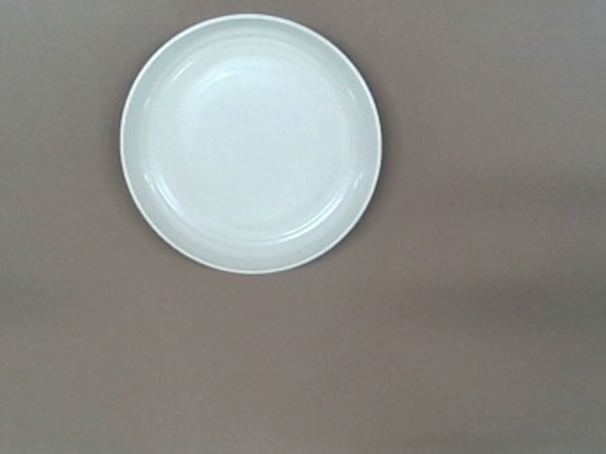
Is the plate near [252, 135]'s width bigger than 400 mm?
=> No.
